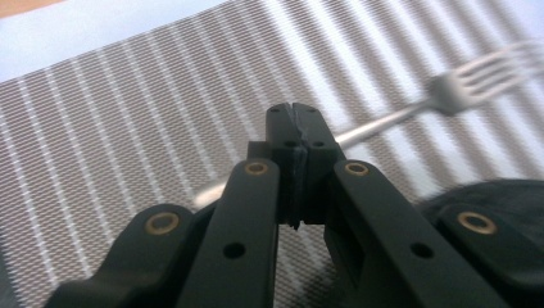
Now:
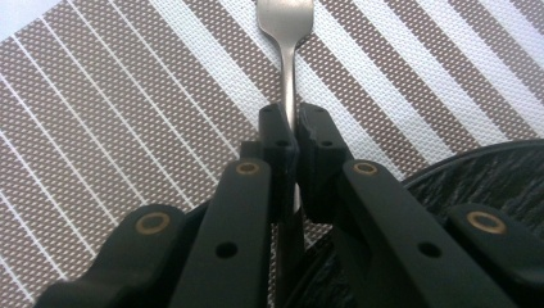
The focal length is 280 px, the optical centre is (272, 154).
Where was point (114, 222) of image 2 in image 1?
[209, 173]
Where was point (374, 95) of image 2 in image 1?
[424, 127]
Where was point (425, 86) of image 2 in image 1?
[464, 130]
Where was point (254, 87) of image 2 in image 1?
[335, 99]
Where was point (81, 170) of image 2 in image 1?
[193, 127]
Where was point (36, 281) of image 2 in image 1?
[139, 203]
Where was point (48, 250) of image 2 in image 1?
[153, 182]
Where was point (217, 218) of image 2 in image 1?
on the gripper
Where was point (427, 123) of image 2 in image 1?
[463, 158]
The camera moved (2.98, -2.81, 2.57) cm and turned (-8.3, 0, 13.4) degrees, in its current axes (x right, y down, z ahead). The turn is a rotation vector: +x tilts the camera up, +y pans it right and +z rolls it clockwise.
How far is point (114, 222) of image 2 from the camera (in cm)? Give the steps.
Same point in image 1: (209, 173)
Lens distortion: small
Corrected for the turn = (209, 173) rotated by (8.3, 0, -13.4) degrees = (211, 147)
Disparity in x = 211 - 114 = 97 px
Pixels from centre = 211 - 272 = -61 px
Depth = (focal length * move right - pixels from centre * move ahead) / disparity = (280 * 2.98 - (-61) * 2.57) / 97 = (834.4 - (-156.77)) / 97 = 991.17 / 97 = 10.2 cm
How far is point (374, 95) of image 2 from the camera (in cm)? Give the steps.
Same point in image 1: (424, 127)
Lens distortion: small
Corrected for the turn = (424, 127) rotated by (8.3, 0, -13.4) degrees = (414, 49)
Disparity in y = 49 - 95 = -46 px
Pixels from centre = 49 - 154 = -105 px
Depth = (focal length * move down - pixels from centre * move ahead) / disparity = (280 * (-2.81) - (-105) * 2.57) / (-46) = (-786.8 - (-269.85)) / (-46) = -516.95 / (-46) = 11.2 cm
